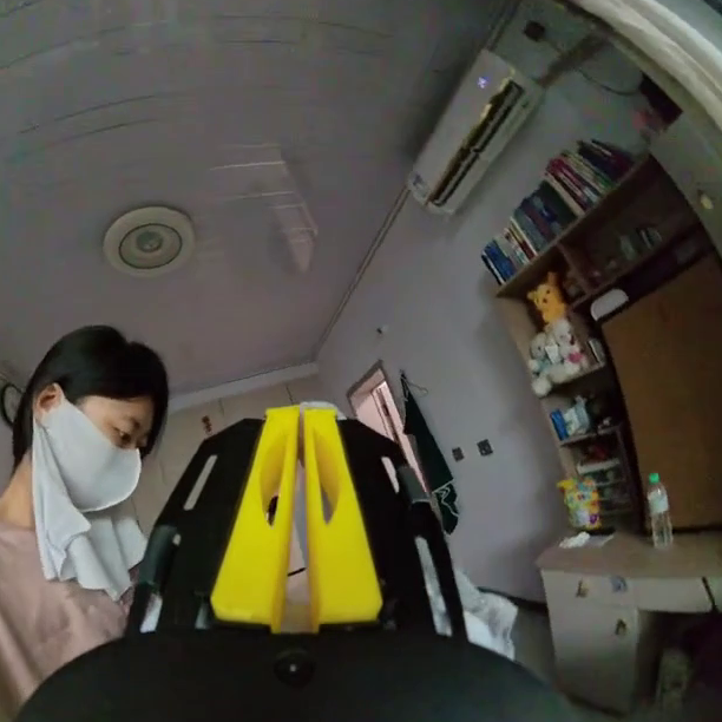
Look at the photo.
The point at 353,227 is how far from the camera? (in feet) Answer in a sentence. It's 6.4 ft away.
Which is closer to the camera if you compare the point at 399,327 and the point at 503,345? Tell me briefly. The point at 503,345, I think.
For this image, determine the depth of the point at 407,191. (in feet) Tell me briefly. Depth: 6.0 ft.
Please report the distance between the lens and the point at 52,244. (in feet) Tell me briefly. 3.4 ft, roughly.
Of the point at 512,582 and the point at 70,250, which one is farther from the camera? Answer in a sentence. It would be the point at 512,582.
Distance, the point at 407,191 to the point at 52,244? (in feet) Tell me briefly. Straight line: 6.0 ft.
Find the real distance, not the image one, between the point at 399,327 and the point at 353,227. (in feet) Tell me briefly. Estimated: 2.3 ft.
